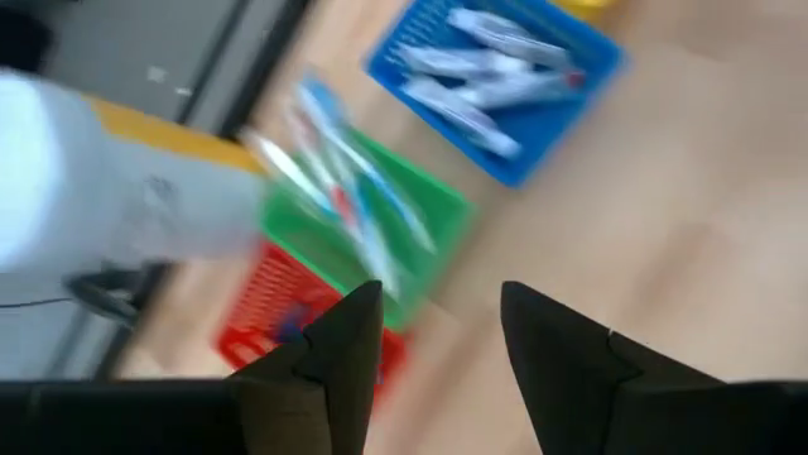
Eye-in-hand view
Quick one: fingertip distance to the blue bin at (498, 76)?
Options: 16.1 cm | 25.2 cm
25.2 cm
